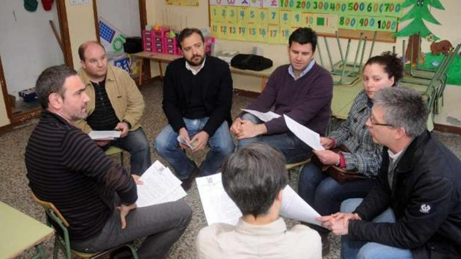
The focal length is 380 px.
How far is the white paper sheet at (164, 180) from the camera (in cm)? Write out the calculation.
Edge pixels: (137, 193), (186, 193)
Actual size ≈ 27.3 cm
Size in the image = 186 − 137 = 49 px
Depth = focal length × actual size ÷ size in the image = 380 × 27.3 ÷ 49 = 211.7 cm
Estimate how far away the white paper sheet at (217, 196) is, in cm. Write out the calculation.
Edge pixels: (217, 173), (232, 225)
Actual size ≈ 24.9 cm
Size in the image = √((232 − 217)² + (225 − 173)²) = 54 px
Depth = focal length × actual size ÷ size in the image = 380 × 24.9 ÷ 54 = 175.2 cm
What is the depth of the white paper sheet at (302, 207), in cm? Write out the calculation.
Edge pixels: (283, 189), (321, 225)
Actual size ≈ 21.6 cm
Size in the image = √((321 − 283)² + (225 − 189)²) = 52 px
Depth = focal length × actual size ÷ size in the image = 380 × 21.6 ÷ 52 = 157.8 cm
